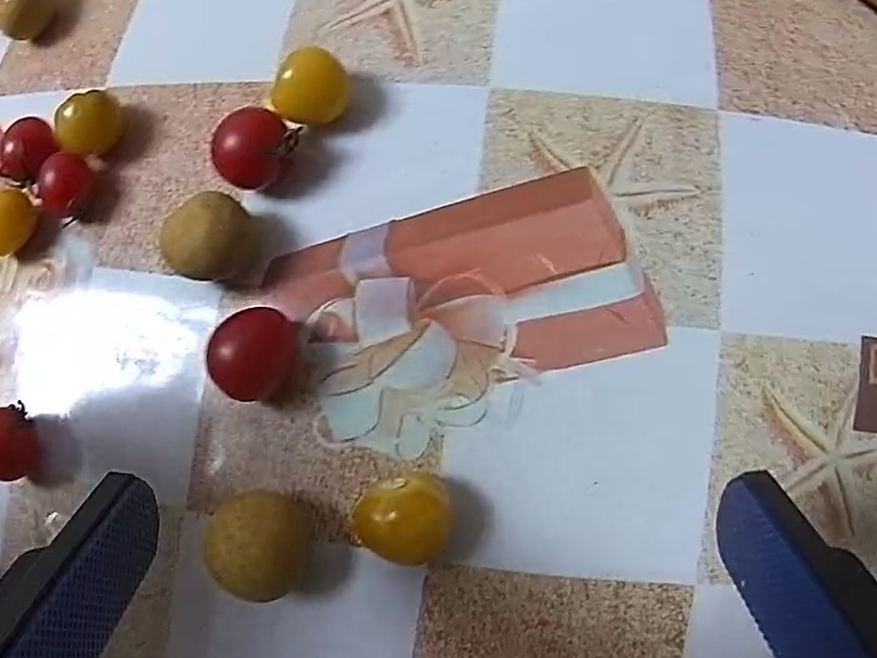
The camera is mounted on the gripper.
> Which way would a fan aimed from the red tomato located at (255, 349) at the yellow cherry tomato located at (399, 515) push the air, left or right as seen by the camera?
Right.
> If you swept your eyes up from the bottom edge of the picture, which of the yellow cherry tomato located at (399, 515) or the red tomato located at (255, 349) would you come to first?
The yellow cherry tomato.
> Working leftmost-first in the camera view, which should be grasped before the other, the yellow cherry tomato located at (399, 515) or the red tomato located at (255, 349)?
The red tomato.
